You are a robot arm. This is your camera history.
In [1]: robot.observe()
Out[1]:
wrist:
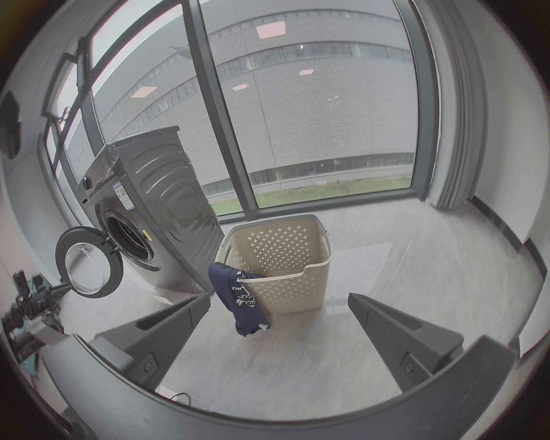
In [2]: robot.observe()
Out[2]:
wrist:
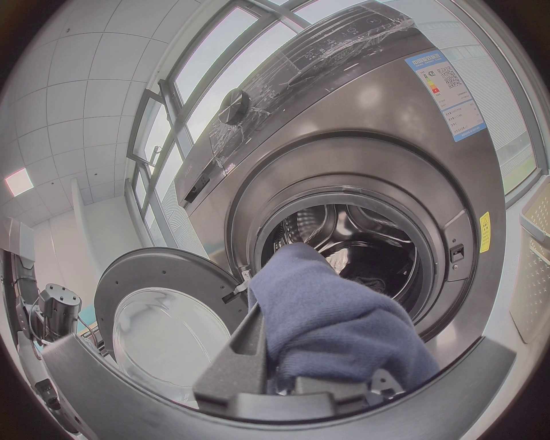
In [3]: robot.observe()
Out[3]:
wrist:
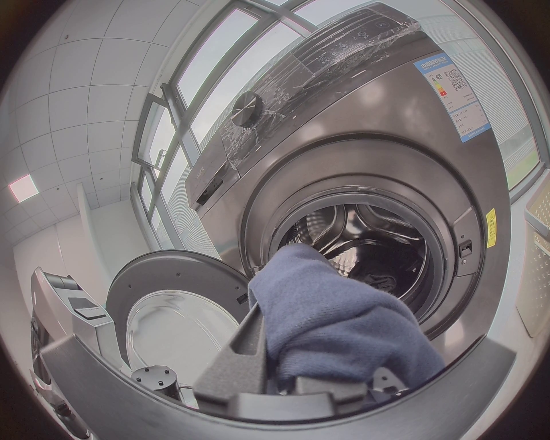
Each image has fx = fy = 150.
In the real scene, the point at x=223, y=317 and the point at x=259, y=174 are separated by 30 cm, point to point.
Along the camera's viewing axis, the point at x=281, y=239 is 26 cm out.
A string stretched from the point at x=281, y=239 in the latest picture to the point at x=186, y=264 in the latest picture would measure 20 cm.
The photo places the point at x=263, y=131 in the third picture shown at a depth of 20 cm.
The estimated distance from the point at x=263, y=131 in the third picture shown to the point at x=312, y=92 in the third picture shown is 9 cm.
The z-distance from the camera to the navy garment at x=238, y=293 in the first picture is 41 cm.
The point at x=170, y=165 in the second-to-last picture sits 170 cm from the camera.
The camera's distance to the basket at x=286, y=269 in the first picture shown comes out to 77 cm.
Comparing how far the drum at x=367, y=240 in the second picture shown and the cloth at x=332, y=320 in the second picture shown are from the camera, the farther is the drum.
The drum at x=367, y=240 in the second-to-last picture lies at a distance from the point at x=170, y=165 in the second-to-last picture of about 228 cm.
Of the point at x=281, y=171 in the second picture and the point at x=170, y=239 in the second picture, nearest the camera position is the point at x=281, y=171 in the second picture.
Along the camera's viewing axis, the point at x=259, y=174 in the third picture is 24 cm out.
